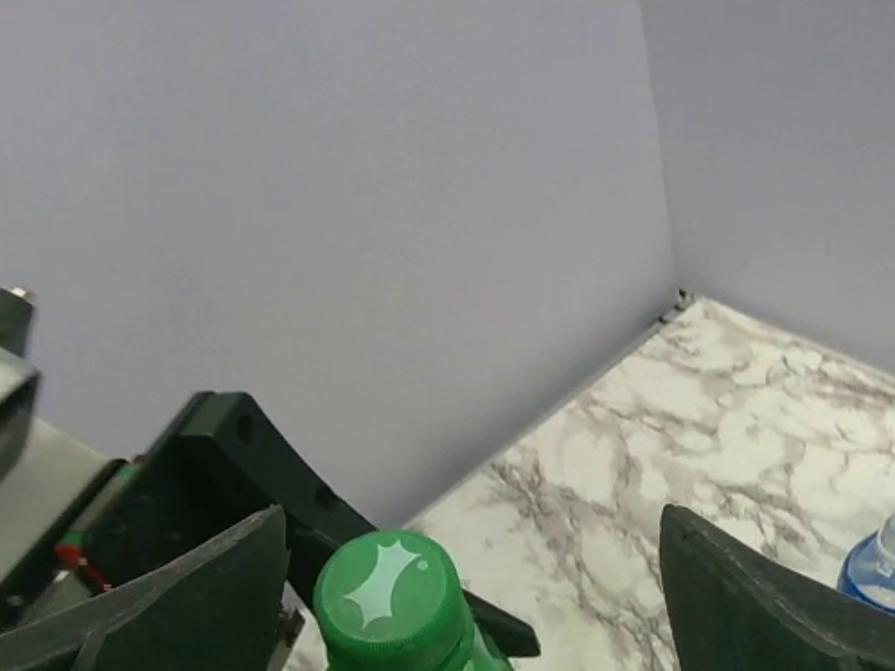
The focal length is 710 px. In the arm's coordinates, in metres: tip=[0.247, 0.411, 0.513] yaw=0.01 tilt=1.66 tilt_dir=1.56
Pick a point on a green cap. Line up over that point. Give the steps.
Green cap: pixel (389, 608)
Going straight down, the gripper lands: below the image
Offset right in the image ≈ -0.015 m
Offset up in the image ≈ -0.019 m, after correcting for the viewing angle (in raw pixels, the point is above the landing spot)
Image right, in the arm's axes = (cos(yaw), sin(yaw)) = (cos(0.01), sin(0.01)) = (1.000, 0.010)
Image up, in the arm's axes = (-sin(yaw), cos(yaw)) = (-0.010, 1.000)
Move = offset right * image right + offset up * image up = -0.015 * (1.000, 0.010) + (-0.019) * (-0.010, 1.000) = (-0.015, -0.019) m
Target = tip + move = (0.247, 0.411) + (-0.015, -0.019) = (0.232, 0.392) m
Distance to move = sqrt((-0.015)^2 + (-0.019)^2) = 0.024 m
Lined up before moving (within 0.02 m)? 0.024 >= 0.02, so no
